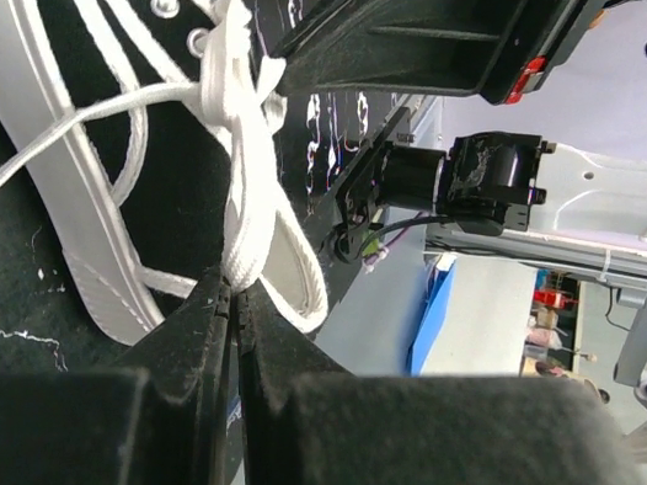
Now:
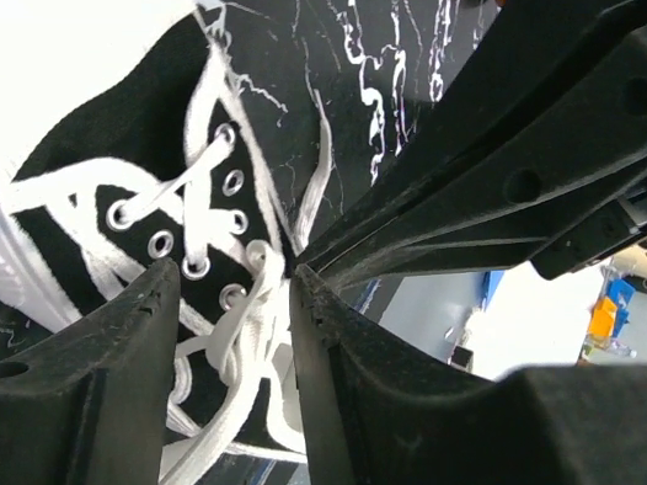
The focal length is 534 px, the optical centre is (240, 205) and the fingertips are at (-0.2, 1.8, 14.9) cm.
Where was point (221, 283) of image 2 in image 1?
[189, 27]
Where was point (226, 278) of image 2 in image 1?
[195, 24]
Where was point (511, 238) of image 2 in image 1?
[466, 31]
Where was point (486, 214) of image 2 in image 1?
out of view
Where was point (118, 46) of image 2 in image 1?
out of view
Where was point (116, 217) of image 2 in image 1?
out of view
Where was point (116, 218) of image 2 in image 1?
out of view
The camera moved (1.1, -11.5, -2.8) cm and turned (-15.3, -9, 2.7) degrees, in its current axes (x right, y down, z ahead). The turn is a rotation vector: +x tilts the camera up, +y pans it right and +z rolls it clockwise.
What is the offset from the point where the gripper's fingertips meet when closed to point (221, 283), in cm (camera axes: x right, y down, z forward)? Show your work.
Match in image 1: (189, 27)
Lens distortion: small
Without the rotation = (189, 27) rotated by (15.3, 9, -2.7) degrees = (259, -149)
Parallax in y = -149 − 283 = -432 px
Pixels from centre = -149 − 205 = -354 px
Depth = (focal length × move down − pixels from centre × move ahead) / parallax = (534 × (-11.5) − (-354) × (-2.8)) / (-432) = (-6141 − 991.2) / (-432) = -7132.2 / (-432) = 16.5 cm
Right of the camera = (x − centre x) × depth / focal length = (221 − 240) × 16.5 / 534 = -0.6 cm
Down from the camera = (y − centre y) × depth / focal length = (283 − 205) × 16.5 / 534 = 2.4 cm
Offset = (right, down, depth) − fingertips = (-0.6, 2.4, 16.5) − (-0.2, 1.8, 14.9) = (-0.4, 0.6, 1.6) cm
If I closed now, would that point be between the fingertips? maybe
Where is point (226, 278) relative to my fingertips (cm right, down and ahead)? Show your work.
Match in image 1: (195, 24)
Lens distortion: small
Without the rotation = (195, 24) rotated by (15.3, 9, -2.7) degrees = (266, -154)
Parallax in y = -154 − 278 = -432 px
Pixels from centre = -154 − 205 = -359 px
Depth = (focal length × move down − pixels from centre × move ahead) / parallax = (534 × (-11.5) − (-359) × (-2.8)) / (-432) = (-6141 − 1005.2) / (-432) = -7146.2 / (-432) = 16.5 cm
Right of the camera = (x − centre x) × depth / focal length = (226 − 240) × 16.5 / 534 = -0.4 cm
Down from the camera = (y − centre y) × depth / focal length = (278 − 205) × 16.5 / 534 = 2.3 cm
Offset = (right, down, depth) − fingertips = (-0.4, 2.3, 16.5) − (-0.2, 1.8, 14.9) = (-0.2, 0.5, 1.6) cm
If I closed now, would that point be between the fingertips? maybe
